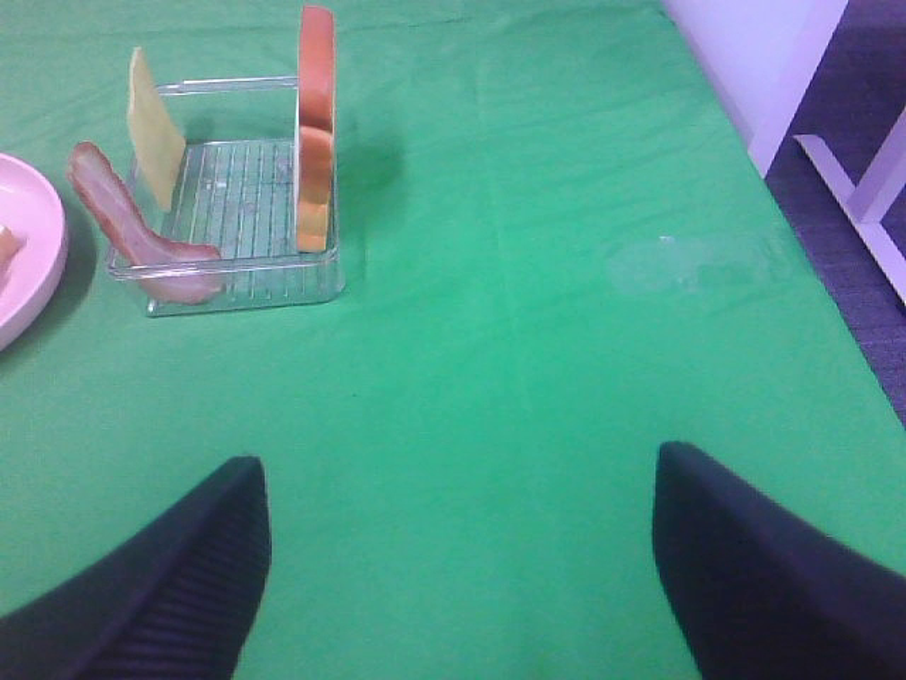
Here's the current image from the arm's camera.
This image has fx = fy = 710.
Work out how far the gripper fingertips are from the bacon strip at pixel (x=102, y=190).
Answer:
My estimate: 36.5cm.
